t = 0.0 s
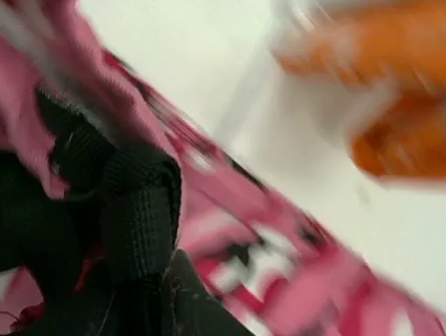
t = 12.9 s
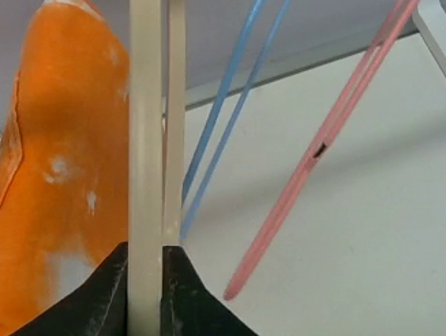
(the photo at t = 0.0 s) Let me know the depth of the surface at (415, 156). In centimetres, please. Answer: Roughly 35.6 cm.
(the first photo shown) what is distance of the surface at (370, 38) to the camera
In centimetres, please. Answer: Roughly 39.2 cm.
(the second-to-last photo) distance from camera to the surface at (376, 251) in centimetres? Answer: That's 64.0 cm.
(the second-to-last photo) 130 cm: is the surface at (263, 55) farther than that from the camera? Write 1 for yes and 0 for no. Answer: 0
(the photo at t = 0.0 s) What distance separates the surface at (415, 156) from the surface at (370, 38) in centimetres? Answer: Approximately 9.3 cm.
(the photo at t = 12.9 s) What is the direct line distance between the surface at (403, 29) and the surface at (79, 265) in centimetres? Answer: They're about 55.2 cm apart.
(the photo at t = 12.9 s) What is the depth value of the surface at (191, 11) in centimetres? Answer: It's 53.1 cm away.
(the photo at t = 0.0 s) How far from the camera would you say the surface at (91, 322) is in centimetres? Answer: The camera is 8.7 cm from the surface at (91, 322).
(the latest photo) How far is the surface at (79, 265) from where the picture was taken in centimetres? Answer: About 28.9 cm from the camera.
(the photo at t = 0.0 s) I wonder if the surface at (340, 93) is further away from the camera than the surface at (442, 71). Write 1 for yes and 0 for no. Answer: 1
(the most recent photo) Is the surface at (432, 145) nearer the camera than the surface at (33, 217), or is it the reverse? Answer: The surface at (33, 217).
